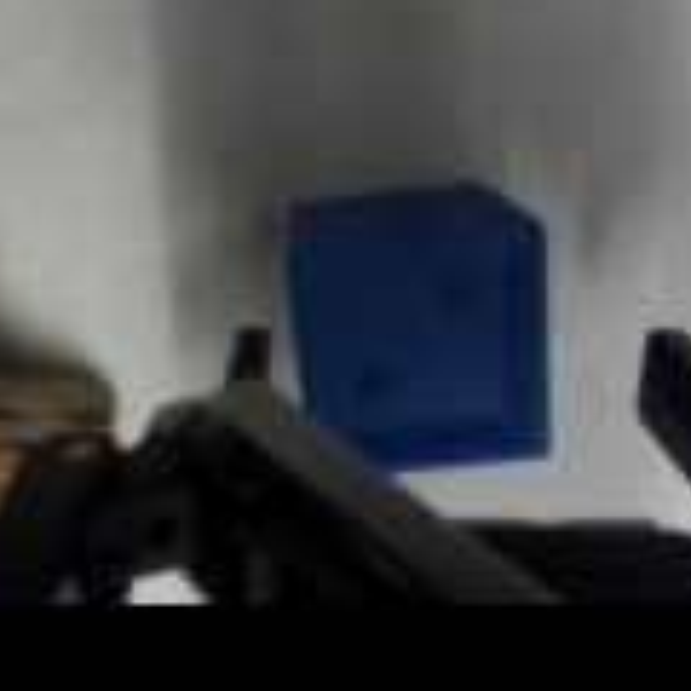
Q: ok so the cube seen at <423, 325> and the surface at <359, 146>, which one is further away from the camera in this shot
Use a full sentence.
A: From the camera's viewpoint, the farther of the cube seen at <423, 325> and the surface at <359, 146> is the surface at <359, 146>.
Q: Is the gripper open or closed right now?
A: The gripper is open, with its fingers spread apart.
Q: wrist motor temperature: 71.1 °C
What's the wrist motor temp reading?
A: The wrist motor temperature reads 71.1 °C.
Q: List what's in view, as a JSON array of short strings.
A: ["blue cube-shaped block", "black gripper fingers and linkage", "tan object with dark markings", "pale surface"]
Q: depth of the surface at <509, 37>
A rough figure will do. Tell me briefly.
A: The surface at <509, 37> sits 174 millimetres from the camera.
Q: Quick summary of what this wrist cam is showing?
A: A blurry close view of a blue block sitting between dark gripper fingers over a pale surface, with part of a tan object at the left edge.
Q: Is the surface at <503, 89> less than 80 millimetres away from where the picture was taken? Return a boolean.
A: false
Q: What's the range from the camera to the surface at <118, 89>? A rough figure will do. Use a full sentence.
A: Along the camera's viewing axis, the surface at <118, 89> is 172 millimetres out.
